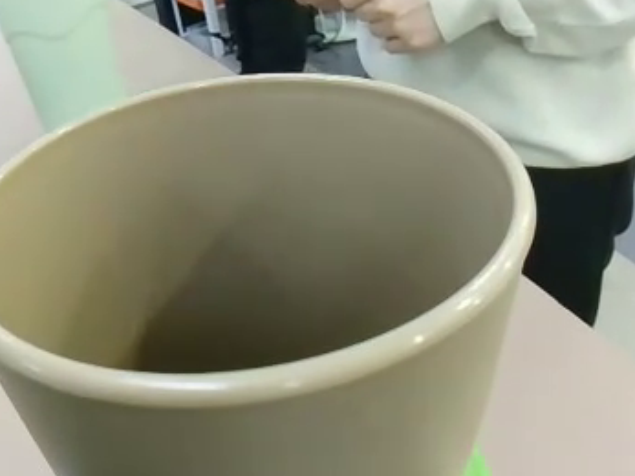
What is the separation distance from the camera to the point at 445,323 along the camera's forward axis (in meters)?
0.066

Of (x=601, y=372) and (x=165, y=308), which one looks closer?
(x=165, y=308)

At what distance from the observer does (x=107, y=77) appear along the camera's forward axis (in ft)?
1.509

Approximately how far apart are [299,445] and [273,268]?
71 mm

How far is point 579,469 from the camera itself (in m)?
0.234

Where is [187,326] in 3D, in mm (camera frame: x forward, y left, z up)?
(137, 27, -19)

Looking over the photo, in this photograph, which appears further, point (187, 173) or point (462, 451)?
point (187, 173)

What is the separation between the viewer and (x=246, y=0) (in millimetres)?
2342

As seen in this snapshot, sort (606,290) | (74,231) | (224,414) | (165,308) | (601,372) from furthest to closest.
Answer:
1. (606,290)
2. (601,372)
3. (165,308)
4. (74,231)
5. (224,414)

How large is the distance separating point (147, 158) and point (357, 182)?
0.128ft

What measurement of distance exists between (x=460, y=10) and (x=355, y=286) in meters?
0.412

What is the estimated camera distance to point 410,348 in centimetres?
6.4

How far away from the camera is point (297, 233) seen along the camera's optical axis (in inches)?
5.11

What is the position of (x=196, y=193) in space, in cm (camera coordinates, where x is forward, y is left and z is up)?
(12.6, 2.3, 0.9)

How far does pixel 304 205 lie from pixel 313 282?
0.66 inches

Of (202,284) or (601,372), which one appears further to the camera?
(601,372)

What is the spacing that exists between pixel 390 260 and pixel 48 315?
0.062 metres

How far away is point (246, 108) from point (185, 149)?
0.014 meters

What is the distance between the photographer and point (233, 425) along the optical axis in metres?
0.062

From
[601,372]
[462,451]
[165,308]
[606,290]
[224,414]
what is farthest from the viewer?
[606,290]

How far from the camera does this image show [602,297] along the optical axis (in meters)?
1.617

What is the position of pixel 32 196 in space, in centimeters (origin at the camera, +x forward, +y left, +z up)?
(10.2, 4.7, 0.7)

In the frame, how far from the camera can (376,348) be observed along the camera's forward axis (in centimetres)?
6.3
